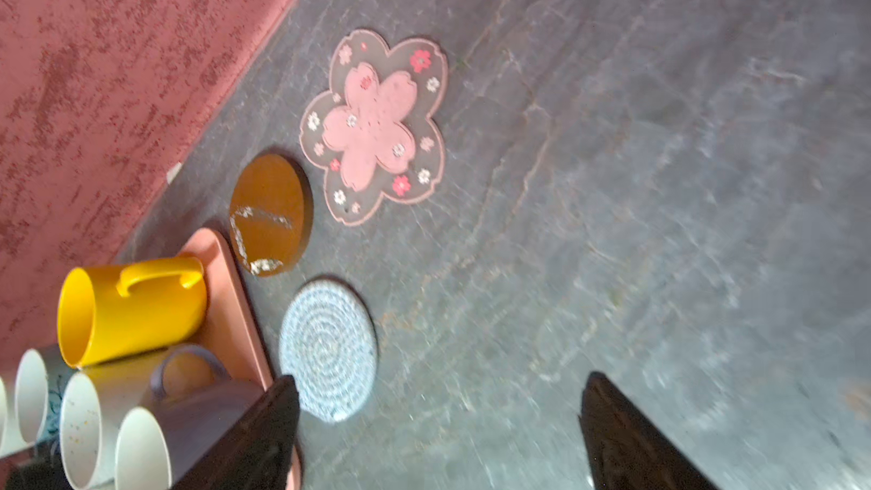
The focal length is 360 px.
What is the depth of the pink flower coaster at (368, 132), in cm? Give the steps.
Real size ≈ 14.5 cm
Edge pixels: (369, 217), (376, 33)
Size in the image = √((376 − 369)² + (217 − 33)²) = 184 px
Depth = focal length × real size ÷ size in the image = 360 × 14.5 ÷ 184 = 28.4 cm
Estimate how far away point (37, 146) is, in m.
0.370
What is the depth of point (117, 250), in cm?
55.7
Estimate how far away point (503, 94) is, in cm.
24.9
